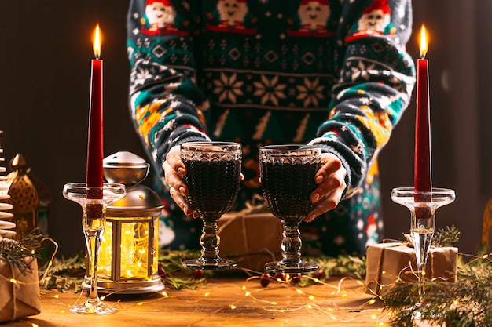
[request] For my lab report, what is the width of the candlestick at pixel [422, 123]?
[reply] Roughly 0.02 m.
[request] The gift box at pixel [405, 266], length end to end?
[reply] It's 0.14 m long.
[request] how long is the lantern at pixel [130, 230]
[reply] Probably 0.22 m.
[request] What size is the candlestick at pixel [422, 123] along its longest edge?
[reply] My estimate is 0.25 m.
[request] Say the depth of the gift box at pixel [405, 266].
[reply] The camera is 1.64 m from the gift box at pixel [405, 266].
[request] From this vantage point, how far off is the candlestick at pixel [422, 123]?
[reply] 1.53 m, roughly.
